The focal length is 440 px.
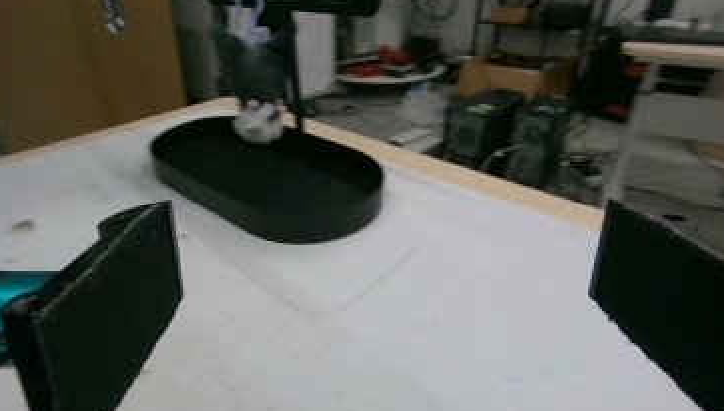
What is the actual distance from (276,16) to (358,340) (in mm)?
332

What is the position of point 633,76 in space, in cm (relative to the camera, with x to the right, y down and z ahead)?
(147.8, -70.3, 242.3)

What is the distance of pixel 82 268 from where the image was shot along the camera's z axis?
6.1 cm

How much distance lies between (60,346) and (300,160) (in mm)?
467

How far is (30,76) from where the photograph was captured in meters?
1.621

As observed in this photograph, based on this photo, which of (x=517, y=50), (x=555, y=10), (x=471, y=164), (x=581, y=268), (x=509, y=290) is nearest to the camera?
(x=509, y=290)

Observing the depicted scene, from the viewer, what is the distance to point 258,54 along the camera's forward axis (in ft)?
1.440

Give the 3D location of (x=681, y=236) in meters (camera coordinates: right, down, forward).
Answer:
(0.054, 0.005, 0.076)

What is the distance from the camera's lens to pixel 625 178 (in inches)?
75.82

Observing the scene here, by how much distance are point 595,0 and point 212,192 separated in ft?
9.630

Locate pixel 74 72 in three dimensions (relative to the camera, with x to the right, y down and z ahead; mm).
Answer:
(-1201, -555, 1731)

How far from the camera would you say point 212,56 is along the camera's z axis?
224.6 cm

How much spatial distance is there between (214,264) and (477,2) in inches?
125.43

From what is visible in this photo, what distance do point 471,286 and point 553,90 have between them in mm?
2474

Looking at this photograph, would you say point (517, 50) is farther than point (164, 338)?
Yes

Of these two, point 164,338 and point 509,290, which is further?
point 509,290

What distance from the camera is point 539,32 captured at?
291.9 centimetres

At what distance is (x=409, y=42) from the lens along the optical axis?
3.316 metres

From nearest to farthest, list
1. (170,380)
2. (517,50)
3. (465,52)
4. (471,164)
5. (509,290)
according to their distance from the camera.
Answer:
(170,380)
(509,290)
(471,164)
(517,50)
(465,52)

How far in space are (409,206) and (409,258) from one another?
83 mm

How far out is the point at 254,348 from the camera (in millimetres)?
272

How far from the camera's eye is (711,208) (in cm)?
172.0

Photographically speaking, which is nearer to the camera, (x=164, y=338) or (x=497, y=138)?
(x=164, y=338)
